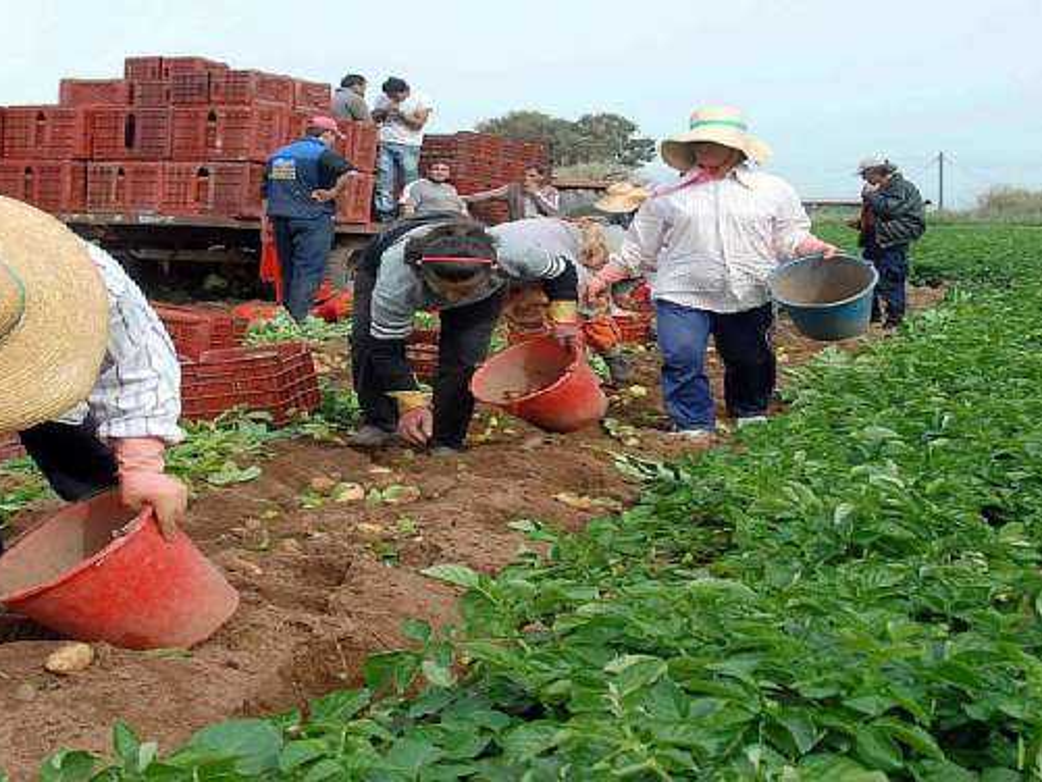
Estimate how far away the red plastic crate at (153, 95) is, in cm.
1216.4
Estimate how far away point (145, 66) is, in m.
12.461
